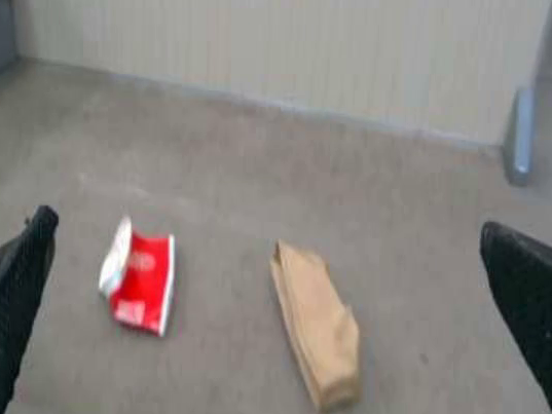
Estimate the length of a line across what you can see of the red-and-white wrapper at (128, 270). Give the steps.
Physical size ~ 10.0 cm
Edges: (104, 262), (172, 286)
Size in pixels = sqrt((172 - 104)**2 + (286 - 262)**2) = 72 px
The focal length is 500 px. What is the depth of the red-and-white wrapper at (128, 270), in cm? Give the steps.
Distance from the camera = focal length * physical size / size in pixels = 500 * 10.0 / 72 = 69.4 cm
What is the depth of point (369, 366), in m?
0.66
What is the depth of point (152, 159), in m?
1.01
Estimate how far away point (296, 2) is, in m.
1.13
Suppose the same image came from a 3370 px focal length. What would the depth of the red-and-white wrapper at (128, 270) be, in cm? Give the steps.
Distance from the camera = focal length * physical size / size in pixels = 3370 * 10.0 / 72 = 468.1 cm
